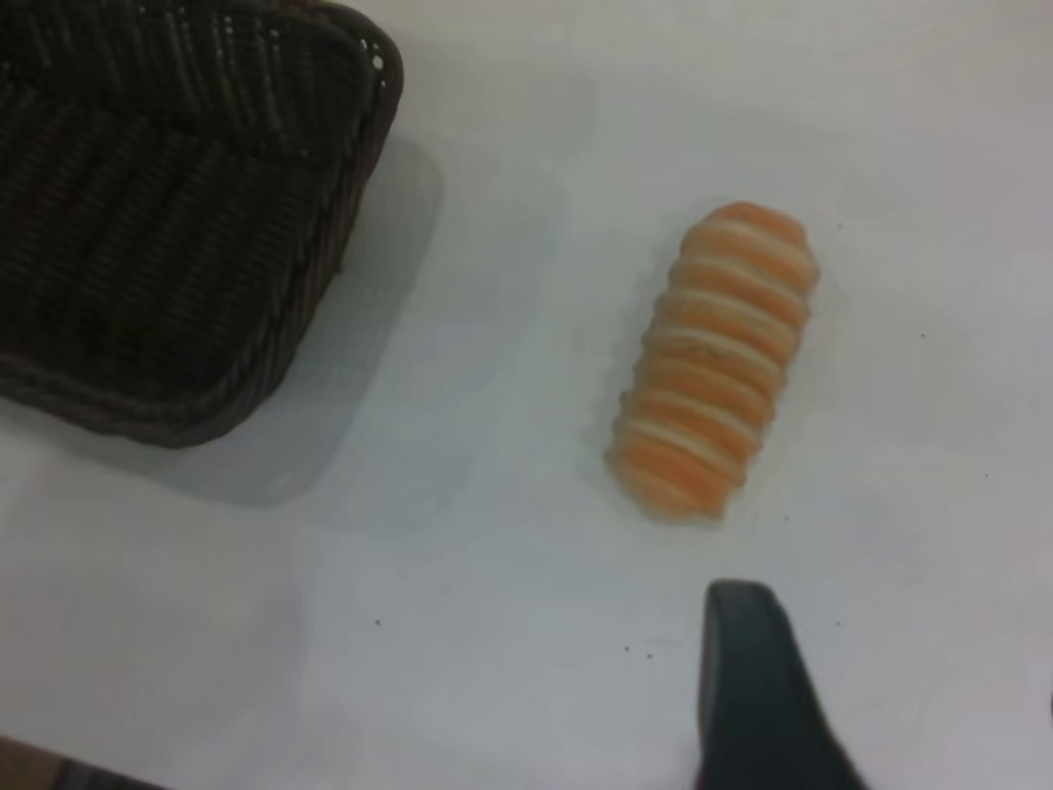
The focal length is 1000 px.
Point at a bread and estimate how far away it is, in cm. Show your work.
Location: (716, 384)
Endpoints: (658, 517), (768, 209)
Apparent size = sqrt((768 - 658)**2 + (517 - 209)**2) = 327 px
Physical size ~ 14.6 cm
Distance from the camera = focal length * physical size / apparent size = 1000 * 14.6 / 327 = 44.6 cm
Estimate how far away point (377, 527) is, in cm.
44.5
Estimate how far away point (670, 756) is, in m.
0.401
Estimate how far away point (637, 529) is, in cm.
43.4
